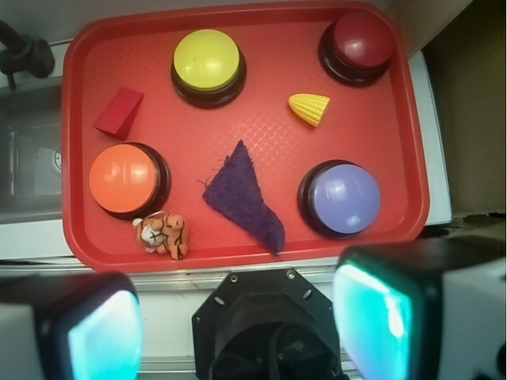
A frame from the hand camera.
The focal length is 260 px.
Distance of the small striped plush tiger from the lens?

28.3 cm

Judging from the image, how far is the red wooden block located at (120, 112) from the red plastic tray located at (80, 237)?

15.8 cm

How much is the width of the red wooden block?

3.7 cm

how far away is the pale blue dome button located at (342, 198) from the dark red dome button located at (361, 43)

18.0 cm

The small striped plush tiger width?

5.6 cm

